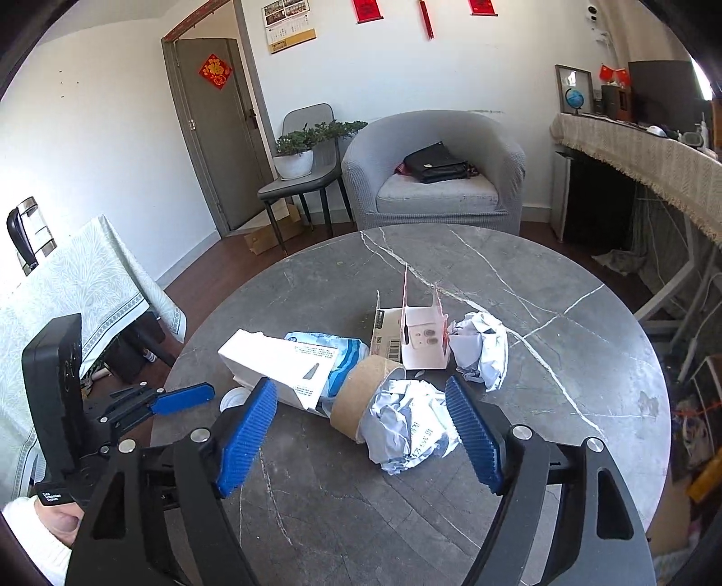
Find the distance between the small opened carton @ column 420, row 334 and the camera. -> 22.1cm
what depth is the potted plant @ column 293, row 158 at -> 125.4cm
Which is farther from the spot the photo was taken from, point column 148, row 248 or the cardboard tube @ column 366, row 397? -> Point column 148, row 248
in the picture how much farther away point column 216, row 221 is than the grey armchair @ column 433, row 180 -> 111.2cm
So how far is the potted plant @ column 293, row 158 from the grey armchair @ column 433, row 180? -> 71.6cm
Going by depth from the camera, is point column 151, row 217 the nearer one relative to point column 291, row 365? -> No
